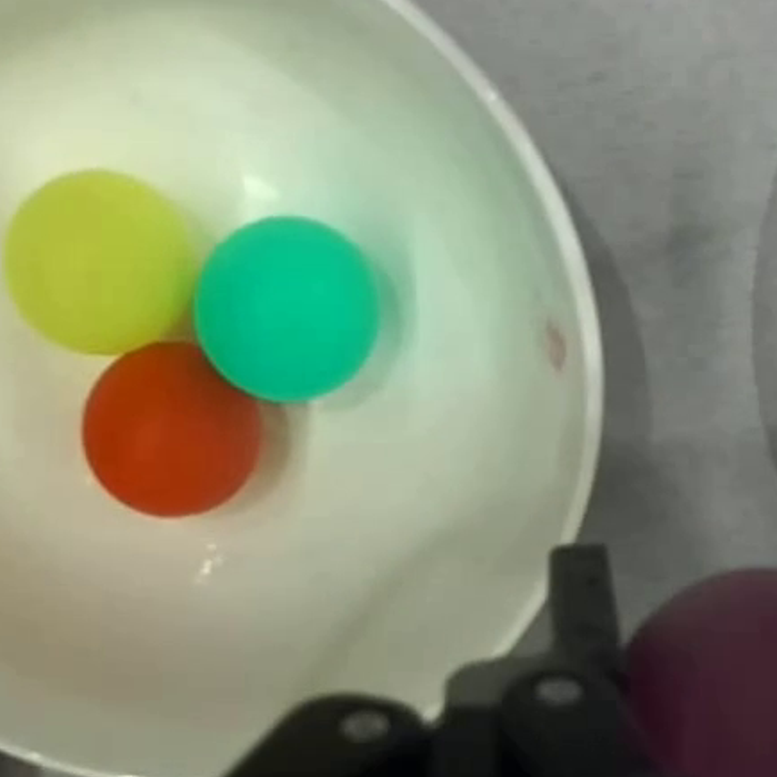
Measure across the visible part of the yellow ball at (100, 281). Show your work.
Real size ≈ 3.9 cm
Endpoints: (100, 170), (100, 354)
Size in the image = 354 - 170 = 184 px
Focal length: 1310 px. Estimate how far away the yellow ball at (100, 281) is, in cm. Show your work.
Depth = focal length · real size / size in the image = 1310 · 3.9 / 184 = 27.8 cm
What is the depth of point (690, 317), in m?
0.307
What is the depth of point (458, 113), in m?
0.237
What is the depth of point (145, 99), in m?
0.284
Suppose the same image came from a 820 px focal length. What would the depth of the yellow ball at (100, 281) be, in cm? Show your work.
Depth = focal length · real size / size in the image = 820 · 3.9 / 184 = 17.4 cm
